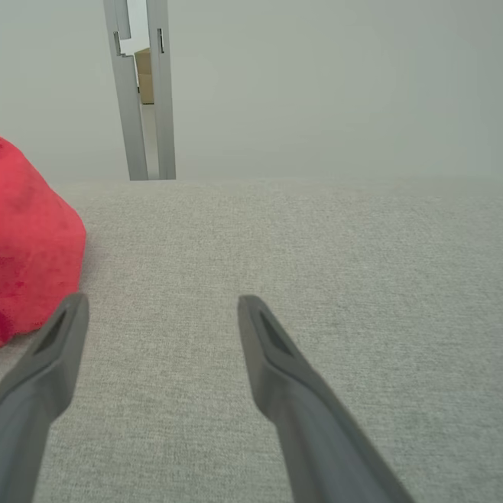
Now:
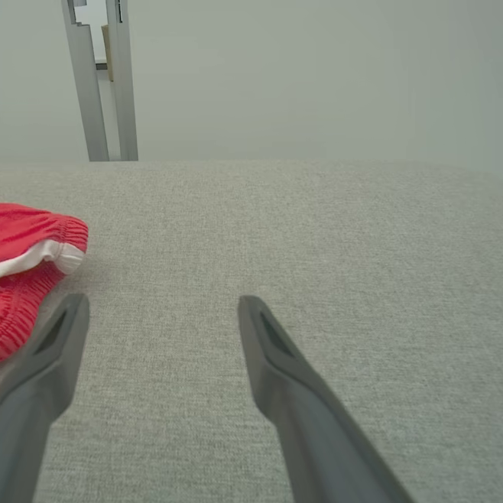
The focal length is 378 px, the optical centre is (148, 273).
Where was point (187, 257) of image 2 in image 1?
[237, 264]
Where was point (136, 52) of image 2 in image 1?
[176, 79]
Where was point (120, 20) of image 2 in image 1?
[162, 50]
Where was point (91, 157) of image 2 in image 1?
[131, 176]
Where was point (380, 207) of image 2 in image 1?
[416, 219]
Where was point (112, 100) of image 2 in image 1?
[152, 123]
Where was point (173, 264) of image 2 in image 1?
[225, 269]
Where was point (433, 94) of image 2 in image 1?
[466, 110]
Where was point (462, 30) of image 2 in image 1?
[494, 49]
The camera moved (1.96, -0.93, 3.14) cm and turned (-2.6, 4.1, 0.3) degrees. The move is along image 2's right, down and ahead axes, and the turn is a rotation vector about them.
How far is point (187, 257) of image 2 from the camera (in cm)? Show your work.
Match in image 1: (237, 264)
Lens distortion: small
Corrected for the turn = (237, 264) rotated by (2.6, -4.1, -0.3) degrees = (209, 247)
Disparity in x = 209 - 187 = 22 px
Pixels from centre = 209 - 148 = 61 px
Depth = (focal length * move right - pixels from centre * move ahead) / disparity = (378 * 1.96 - 61 * 3.14) / 22 = (740.88 - 191.54) / 22 = 549.34 / 22 = 25.0 cm
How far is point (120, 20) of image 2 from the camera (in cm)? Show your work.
Match in image 1: (162, 50)
Lens distortion: small
Corrected for the turn = (162, 50) rotated by (2.6, -4.1, -0.3) degrees = (134, 26)
Disparity in x = 134 - 120 = 14 px
Pixels from centre = 134 - 148 = -14 px
Depth = (focal length * move right - pixels from centre * move ahead) / disparity = (378 * 1.96 - (-14) * 3.14) / 14 = (740.88 - (-43.96)) / 14 = 784.84 / 14 = 56.1 cm
